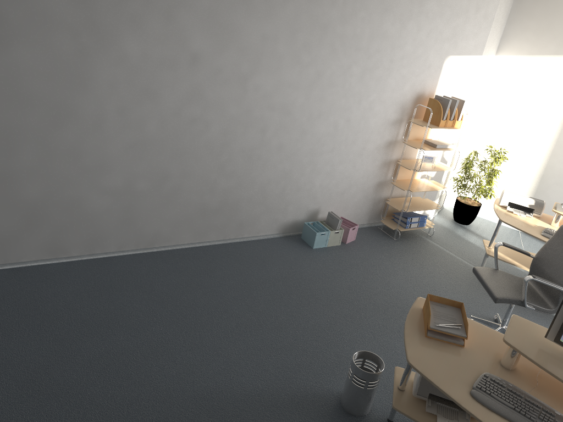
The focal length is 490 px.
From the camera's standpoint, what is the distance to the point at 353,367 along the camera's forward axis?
10.2 feet

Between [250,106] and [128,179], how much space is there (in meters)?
1.28

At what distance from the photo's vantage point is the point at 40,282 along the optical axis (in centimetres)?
390

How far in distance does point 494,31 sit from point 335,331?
4.17 m

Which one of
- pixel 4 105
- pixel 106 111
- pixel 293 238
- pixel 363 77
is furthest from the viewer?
pixel 293 238

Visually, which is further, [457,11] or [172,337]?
[457,11]

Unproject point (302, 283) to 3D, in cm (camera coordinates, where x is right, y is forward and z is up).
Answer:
(20, 455, -67)

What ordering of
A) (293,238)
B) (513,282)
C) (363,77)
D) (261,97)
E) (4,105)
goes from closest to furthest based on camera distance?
(4,105), (513,282), (261,97), (363,77), (293,238)

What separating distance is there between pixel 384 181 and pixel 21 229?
3851 mm

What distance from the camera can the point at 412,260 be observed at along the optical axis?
5.35 meters

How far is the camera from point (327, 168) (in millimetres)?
5281

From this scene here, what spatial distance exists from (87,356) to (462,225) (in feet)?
16.5

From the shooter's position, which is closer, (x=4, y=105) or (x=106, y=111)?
(x=4, y=105)

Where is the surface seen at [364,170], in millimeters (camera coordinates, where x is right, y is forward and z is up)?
(951, 5569, 462)

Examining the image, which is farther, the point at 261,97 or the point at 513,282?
the point at 261,97

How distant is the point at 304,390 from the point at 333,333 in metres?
0.72

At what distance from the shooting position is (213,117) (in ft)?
14.3

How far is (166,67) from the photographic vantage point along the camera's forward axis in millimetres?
3952

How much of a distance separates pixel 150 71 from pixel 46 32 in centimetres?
78

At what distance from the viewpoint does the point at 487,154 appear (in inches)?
264

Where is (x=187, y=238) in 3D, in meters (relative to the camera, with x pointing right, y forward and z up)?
(-0.92, 4.77, -0.27)

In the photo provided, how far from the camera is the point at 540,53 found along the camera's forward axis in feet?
19.9

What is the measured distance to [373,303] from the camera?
4.45 meters
